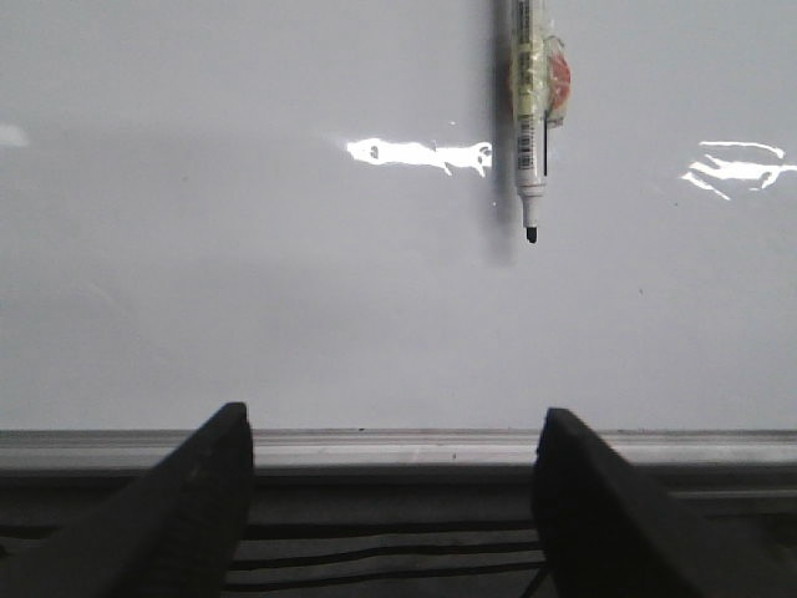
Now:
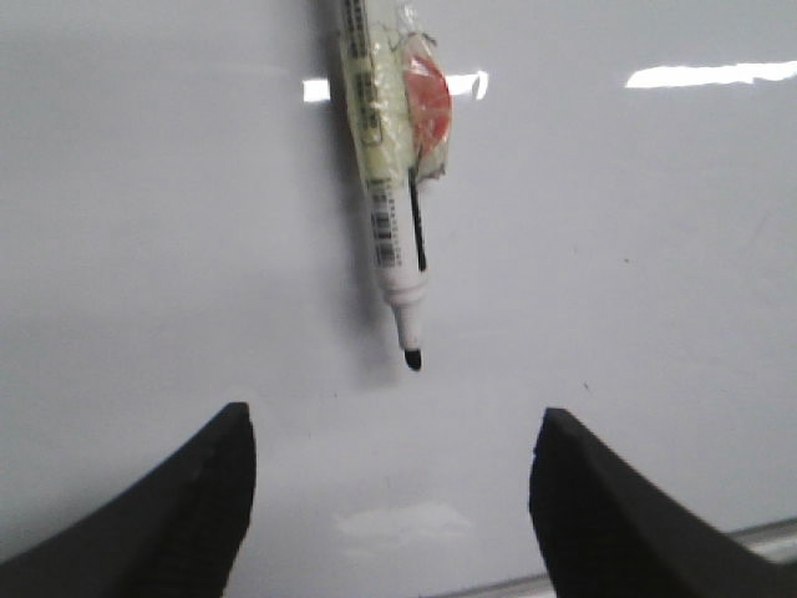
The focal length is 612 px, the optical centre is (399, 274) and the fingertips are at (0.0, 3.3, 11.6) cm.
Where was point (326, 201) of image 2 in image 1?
[484, 137]
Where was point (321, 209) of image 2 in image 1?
[480, 142]
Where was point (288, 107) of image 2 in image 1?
[469, 77]
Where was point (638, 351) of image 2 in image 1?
[681, 271]
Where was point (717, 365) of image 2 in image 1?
[739, 291]
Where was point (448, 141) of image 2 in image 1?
[565, 108]
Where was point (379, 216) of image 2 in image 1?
[523, 137]
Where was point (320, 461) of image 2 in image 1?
[455, 307]
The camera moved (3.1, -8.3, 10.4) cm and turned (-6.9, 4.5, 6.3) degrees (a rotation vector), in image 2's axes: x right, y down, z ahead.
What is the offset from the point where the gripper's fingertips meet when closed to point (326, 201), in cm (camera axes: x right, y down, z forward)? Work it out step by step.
Same point in image 1: (484, 137)
Lens distortion: small
Without the rotation = (484, 137) rotated by (6.9, -4.5, -6.3) degrees = (418, 52)
Parallax in y = 52 - 201 = -149 px
Pixels from centre = 52 - 274 = -222 px
Depth = (focal length * move down - pixels from centre * move ahead) / parallax = (612 * (-8.3) - (-222) * 10.4) / (-149) = (-5079.6 - (-2308.8)) / (-149) = -2770.8 / (-149) = 18.6 cm
Right of the camera = (x - centre x) * depth / focal length = (326 - 399) * 18.6 / 612 = -2.2 cm
Down from the camera = (y - centre y) * depth / focal length = (201 - 274) * 18.6 / 612 = -2.2 cm
Offset = (right, down, depth) - fingertips = (-2.2, -2.2, 18.6) - (0.0, 3.3, 11.6) = (-2.2, -5.5, 7.0) cm
Would the fingertips close on that exact spot? no
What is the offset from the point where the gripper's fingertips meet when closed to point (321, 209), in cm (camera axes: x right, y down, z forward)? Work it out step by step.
Same point in image 1: (480, 142)
Lens distortion: small
Without the rotation = (480, 142) rotated by (6.9, -4.5, -6.3) degrees = (414, 58)
Parallax in y = 58 - 209 = -151 px
Pixels from centre = 58 - 274 = -216 px
Depth = (focal length * move down - pixels from centre * move ahead) / parallax = (612 * (-8.3) - (-216) * 10.4) / (-151) = (-5079.6 - (-2246.4)) / (-151) = -2833.2 / (-151) = 18.8 cm
Right of the camera = (x - centre x) * depth / focal length = (321 - 399) * 18.8 / 612 = -2.4 cm
Down from the camera = (y - centre y) * depth / focal length = (209 - 274) * 18.8 / 612 = -2.0 cm
Offset = (right, down, depth) - fingertips = (-2.4, -2.0, 18.8) - (0.0, 3.3, 11.6) = (-2.4, -5.3, 7.2) cm
Would the fingertips close on that exact spot? no
